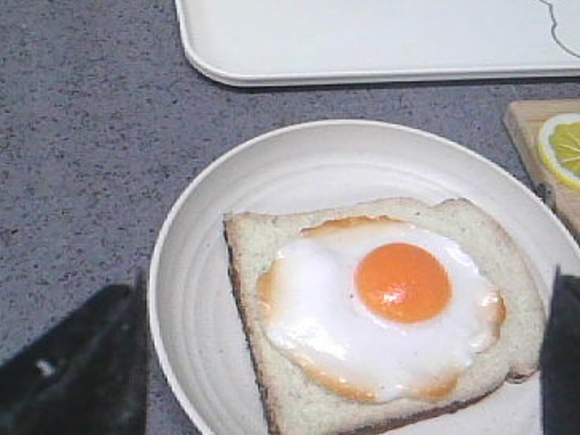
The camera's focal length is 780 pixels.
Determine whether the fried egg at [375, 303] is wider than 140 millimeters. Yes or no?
no
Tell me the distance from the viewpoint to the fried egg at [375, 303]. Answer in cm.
It's 32.8 centimeters away.
